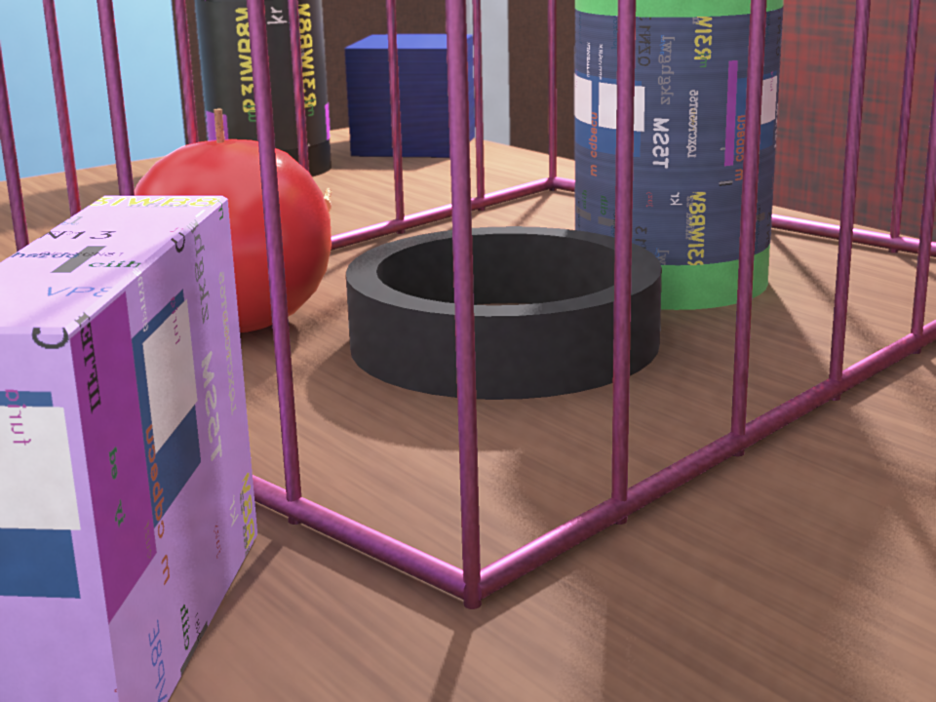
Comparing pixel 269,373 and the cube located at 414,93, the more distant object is the cube located at 414,93.
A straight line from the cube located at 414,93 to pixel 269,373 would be 12.1 inches long.
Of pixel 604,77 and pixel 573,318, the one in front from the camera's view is pixel 573,318.
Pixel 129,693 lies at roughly 8.4 inches from the camera.
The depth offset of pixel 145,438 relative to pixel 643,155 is -7.7 inches.
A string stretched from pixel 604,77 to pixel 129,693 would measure 10.5 inches.
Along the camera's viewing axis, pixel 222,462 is 10.3 inches out.
